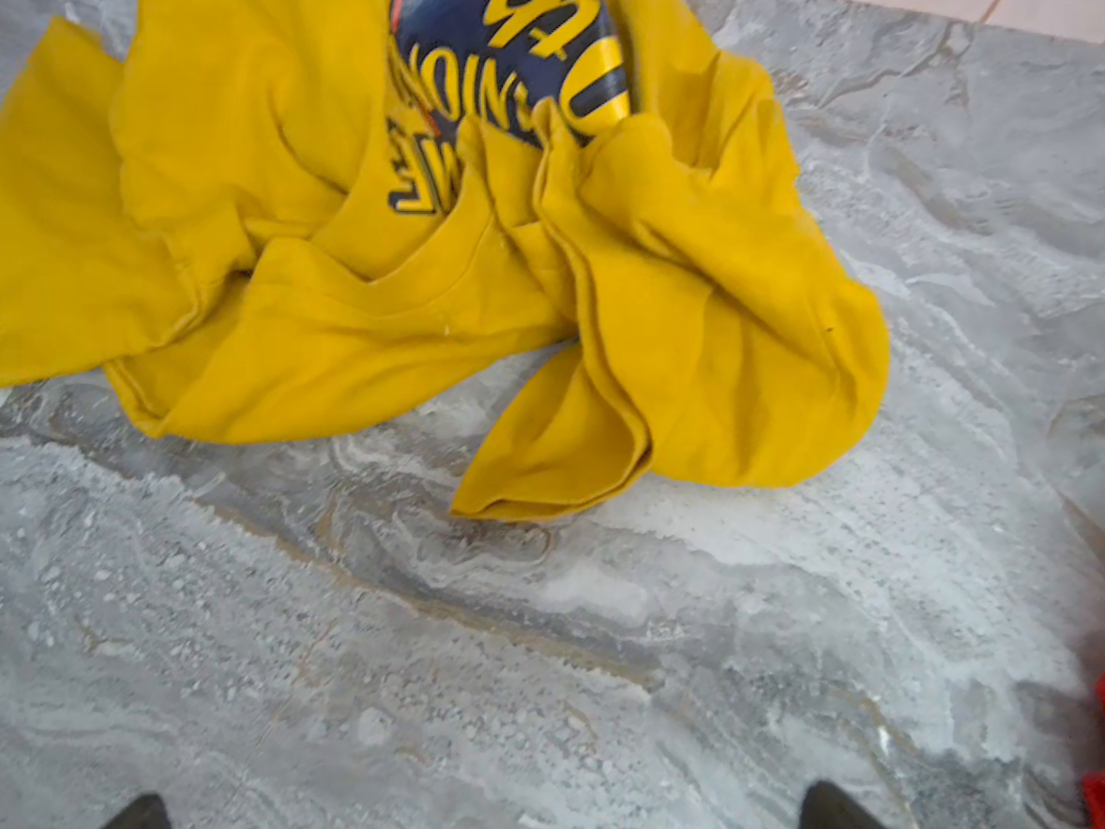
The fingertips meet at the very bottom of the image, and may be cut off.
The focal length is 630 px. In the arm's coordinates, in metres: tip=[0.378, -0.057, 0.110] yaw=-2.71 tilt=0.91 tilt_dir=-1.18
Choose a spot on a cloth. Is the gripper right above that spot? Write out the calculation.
Cloth: at (344, 275)
Spot straight below the gripper: (463, 805)
Gap right in the picture ≈ -0.040 m
Gap up in the picture ≈ 0.144 m
Picture right, in the arm's axes = (cos(yaw), sin(yaw)) = (cos(-2.71), sin(-2.71)) = (-0.908, -0.418)
Picture up, in the arm's axes = (-sin(yaw), cos(yaw)) = (0.418, -0.908)
Move = gap right × picture right + gap up × picture up = -0.040 × (-0.908, -0.418) + 0.144 × (0.418, -0.908) = (0.097, -0.114) m
Goal = tip + move = (0.378, -0.057) + (0.097, -0.114) = (0.475, -0.171) m
Length of the move = √(0.097² + (-0.114)²) = 0.150 m
Lined up (within 0.02 m)? 0.150 ≥ 0.02, so no
